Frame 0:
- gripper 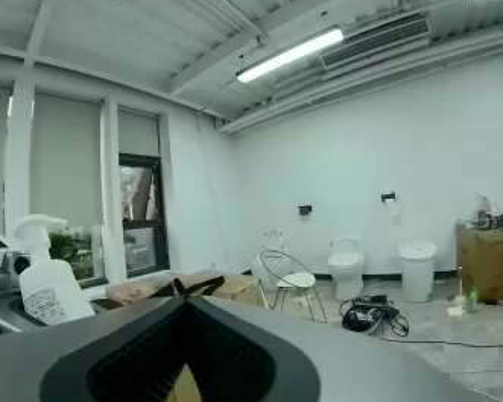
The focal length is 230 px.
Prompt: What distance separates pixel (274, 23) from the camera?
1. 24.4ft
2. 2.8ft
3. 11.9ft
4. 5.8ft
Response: 4. 5.8ft

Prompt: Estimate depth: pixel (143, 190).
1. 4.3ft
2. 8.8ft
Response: 2. 8.8ft

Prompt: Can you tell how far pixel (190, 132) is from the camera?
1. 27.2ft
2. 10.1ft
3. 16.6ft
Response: 2. 10.1ft

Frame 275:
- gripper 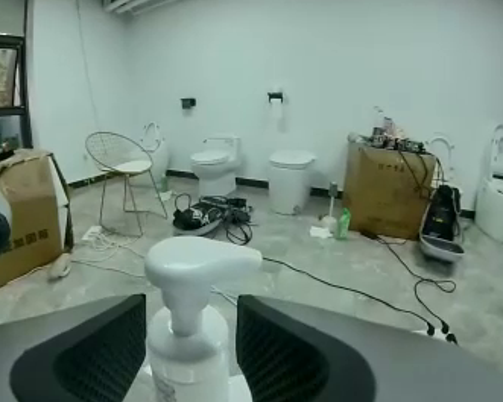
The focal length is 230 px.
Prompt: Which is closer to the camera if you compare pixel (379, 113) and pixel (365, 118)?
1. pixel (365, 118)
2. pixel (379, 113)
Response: 2. pixel (379, 113)

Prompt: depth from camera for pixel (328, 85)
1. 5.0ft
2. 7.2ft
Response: 2. 7.2ft

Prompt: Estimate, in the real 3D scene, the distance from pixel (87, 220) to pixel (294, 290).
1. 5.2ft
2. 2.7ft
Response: 1. 5.2ft

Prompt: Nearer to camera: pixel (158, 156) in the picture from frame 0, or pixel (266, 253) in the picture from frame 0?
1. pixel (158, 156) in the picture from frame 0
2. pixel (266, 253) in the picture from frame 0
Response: 1. pixel (158, 156) in the picture from frame 0

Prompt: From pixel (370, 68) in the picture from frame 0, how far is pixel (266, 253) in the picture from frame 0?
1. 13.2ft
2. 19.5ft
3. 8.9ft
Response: 3. 8.9ft

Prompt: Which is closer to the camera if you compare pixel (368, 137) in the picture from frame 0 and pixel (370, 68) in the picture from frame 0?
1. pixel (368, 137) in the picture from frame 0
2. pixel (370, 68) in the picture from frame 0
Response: 2. pixel (370, 68) in the picture from frame 0

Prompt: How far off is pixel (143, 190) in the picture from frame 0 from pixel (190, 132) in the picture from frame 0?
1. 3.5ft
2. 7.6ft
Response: 1. 3.5ft

